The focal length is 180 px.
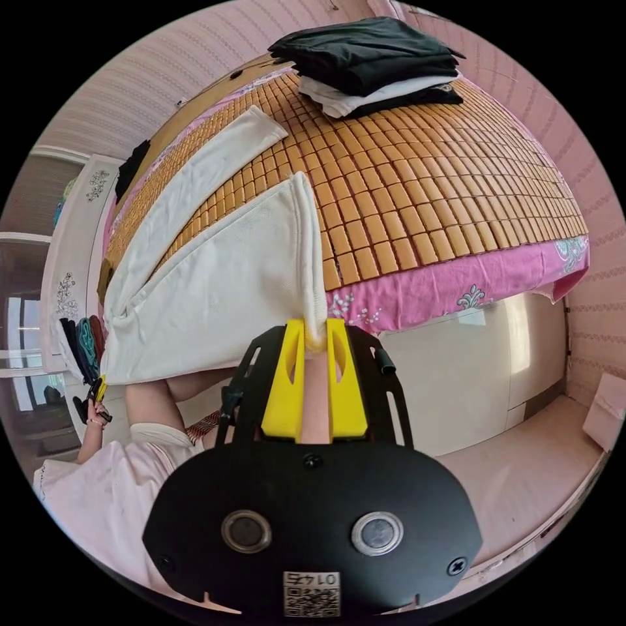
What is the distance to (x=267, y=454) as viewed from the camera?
0.149ft

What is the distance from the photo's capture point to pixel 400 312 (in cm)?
21.4

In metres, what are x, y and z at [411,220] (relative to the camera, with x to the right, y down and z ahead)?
(0.118, -0.121, 0.187)

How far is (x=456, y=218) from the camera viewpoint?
0.168 meters

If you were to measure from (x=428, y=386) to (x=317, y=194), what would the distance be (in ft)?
2.641

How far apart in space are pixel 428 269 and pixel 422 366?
64.2 centimetres

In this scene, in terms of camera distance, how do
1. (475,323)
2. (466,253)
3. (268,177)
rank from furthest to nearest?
(475,323) → (268,177) → (466,253)

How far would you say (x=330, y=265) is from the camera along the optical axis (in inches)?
8.73

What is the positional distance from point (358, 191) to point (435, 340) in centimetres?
68.7

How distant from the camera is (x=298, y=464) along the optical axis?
4.4 centimetres

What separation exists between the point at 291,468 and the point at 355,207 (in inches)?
10.19

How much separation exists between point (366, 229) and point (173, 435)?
59.9 cm

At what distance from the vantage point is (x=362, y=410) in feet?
0.210

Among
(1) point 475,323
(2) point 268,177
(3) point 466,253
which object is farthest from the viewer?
(1) point 475,323

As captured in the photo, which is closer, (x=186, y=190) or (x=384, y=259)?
(x=384, y=259)

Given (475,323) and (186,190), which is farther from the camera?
(475,323)

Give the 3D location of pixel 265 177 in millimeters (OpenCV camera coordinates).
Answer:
(-86, -244, 255)

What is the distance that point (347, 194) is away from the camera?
212 mm

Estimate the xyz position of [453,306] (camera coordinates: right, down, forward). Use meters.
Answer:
(0.185, -0.017, 0.203)

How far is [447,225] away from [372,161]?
0.138 m

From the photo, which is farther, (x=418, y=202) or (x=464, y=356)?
(x=464, y=356)

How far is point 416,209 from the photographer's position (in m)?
0.185

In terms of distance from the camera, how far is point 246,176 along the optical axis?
10.52 inches
